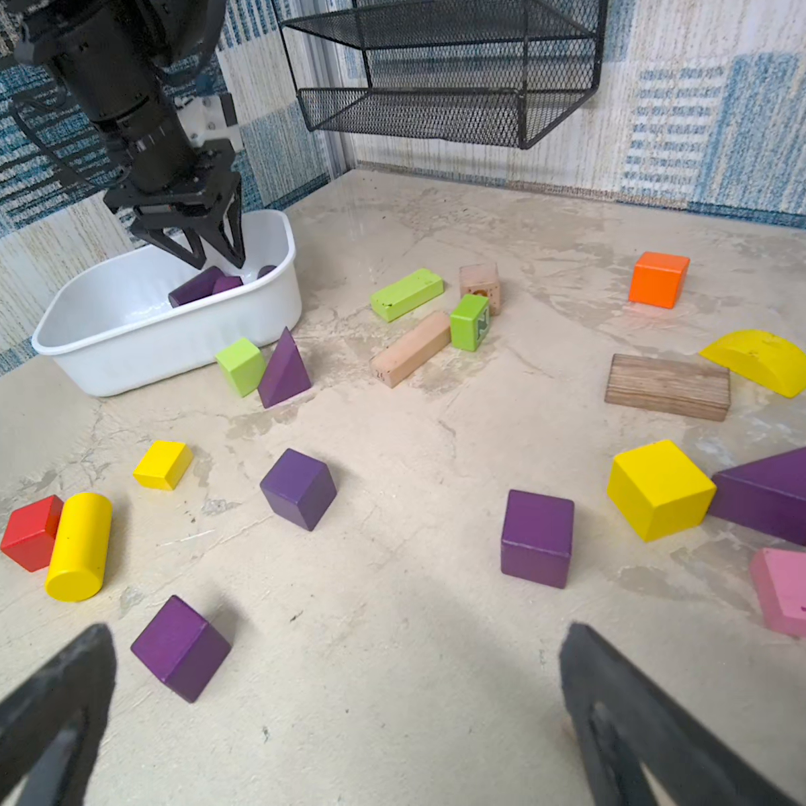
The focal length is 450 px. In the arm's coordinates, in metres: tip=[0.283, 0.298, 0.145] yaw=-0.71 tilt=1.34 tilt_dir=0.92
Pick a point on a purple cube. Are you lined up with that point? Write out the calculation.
Purple cube: at (183, 650)
Spot straight below the gripper: below the picture
Offset right in the picture ≈ -0.100 m
Offset up in the picture ≈ 0.051 m
Picture right, in the arm's axes = (cos(yaw), sin(yaw)) = (cos(-0.71), sin(-0.71)) = (0.758, -0.652)
Picture up, in the arm's axes = (-sin(yaw), cos(yaw)) = (0.652, 0.758)
Move = offset right × picture right + offset up × picture up = -0.100 × (0.758, -0.652) + 0.051 × (0.652, 0.758) = (-0.043, 0.104) m
New position = tip + move = (0.283, 0.298) + (-0.043, 0.104) = (0.240, 0.402) m
Distance to move = √((-0.043)² + 0.104²) = 0.113 m
Lined up (within 0.02 m)? 0.113 ≥ 0.02, so no
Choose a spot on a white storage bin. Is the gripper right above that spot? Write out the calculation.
White storage bin: at (111, 345)
Spot straight below the gripper: below the picture
Offset right in the picture ≈ -0.214 m
Offset up in the picture ≈ 0.275 m
Picture right, in the arm's axes = (cos(yaw), sin(yaw)) = (cos(-0.71), sin(-0.71)) = (0.758, -0.652)
Picture up, in the arm's axes = (-sin(yaw), cos(yaw)) = (0.652, 0.758)
Move = offset right × picture right + offset up × picture up = -0.214 × (0.758, -0.652) + 0.275 × (0.652, 0.758) = (0.017, 0.348) m
New position = tip + move = (0.283, 0.298) + (0.017, 0.348) = (0.300, 0.646) m
Distance to move = √(0.017² + 0.348²) = 0.348 m
Lined up (within 0.02 m)? 0.348 ≥ 0.02, so no
